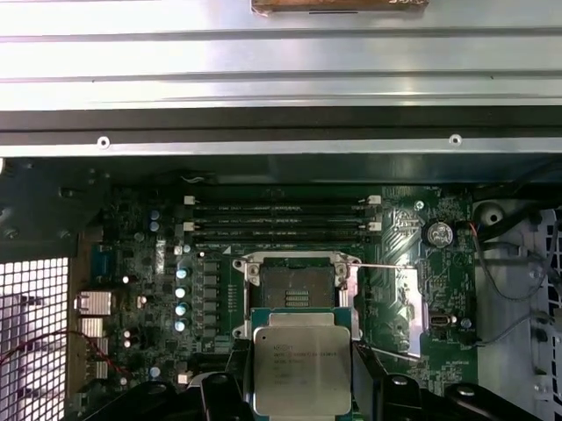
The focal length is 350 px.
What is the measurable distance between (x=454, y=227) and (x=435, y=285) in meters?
0.049

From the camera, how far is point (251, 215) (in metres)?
0.281

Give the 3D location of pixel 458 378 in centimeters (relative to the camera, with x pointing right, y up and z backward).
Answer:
(14.1, -13.0, -27.2)

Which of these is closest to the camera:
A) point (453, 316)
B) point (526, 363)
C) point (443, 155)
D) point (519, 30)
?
point (443, 155)

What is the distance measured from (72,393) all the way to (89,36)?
0.301m

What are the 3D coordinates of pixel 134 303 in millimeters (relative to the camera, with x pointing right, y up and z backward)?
(-118, -72, -279)

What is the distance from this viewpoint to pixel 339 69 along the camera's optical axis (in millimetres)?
308

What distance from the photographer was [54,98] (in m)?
0.313

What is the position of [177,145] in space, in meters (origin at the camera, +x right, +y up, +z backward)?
(-0.040, 0.027, -0.135)

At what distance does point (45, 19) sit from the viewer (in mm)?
317

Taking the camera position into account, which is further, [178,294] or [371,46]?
[371,46]

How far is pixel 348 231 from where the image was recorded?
0.278 meters

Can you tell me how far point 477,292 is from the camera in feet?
0.947

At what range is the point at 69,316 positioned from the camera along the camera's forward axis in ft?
0.806

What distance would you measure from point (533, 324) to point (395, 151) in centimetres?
25.4

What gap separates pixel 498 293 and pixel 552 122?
199 millimetres

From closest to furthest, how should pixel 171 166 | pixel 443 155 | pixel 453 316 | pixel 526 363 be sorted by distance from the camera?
pixel 443 155 < pixel 171 166 < pixel 453 316 < pixel 526 363

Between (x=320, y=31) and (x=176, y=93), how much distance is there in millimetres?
141

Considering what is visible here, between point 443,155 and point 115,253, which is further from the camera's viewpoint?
point 115,253

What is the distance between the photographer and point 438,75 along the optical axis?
1.003 ft

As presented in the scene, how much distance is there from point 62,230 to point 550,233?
0.358 metres

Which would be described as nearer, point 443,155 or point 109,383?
point 443,155

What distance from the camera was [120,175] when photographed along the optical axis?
0.806 ft
